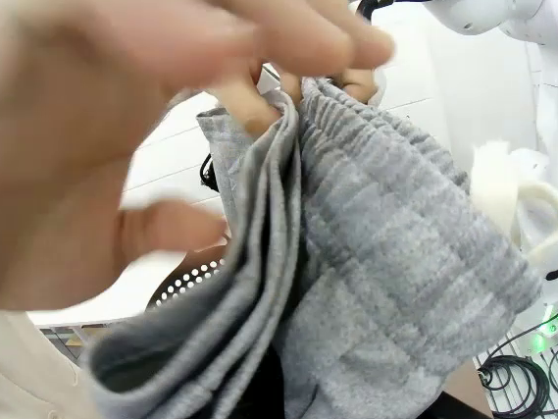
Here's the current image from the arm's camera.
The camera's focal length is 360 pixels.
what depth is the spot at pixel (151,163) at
around 1.79 m
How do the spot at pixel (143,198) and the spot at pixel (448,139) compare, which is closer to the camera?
the spot at pixel (448,139)
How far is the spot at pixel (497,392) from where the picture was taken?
around 0.57 m
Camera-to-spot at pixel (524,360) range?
around 0.60 m
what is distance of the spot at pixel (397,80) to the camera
around 1.56 m
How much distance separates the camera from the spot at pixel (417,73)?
around 1.52 m
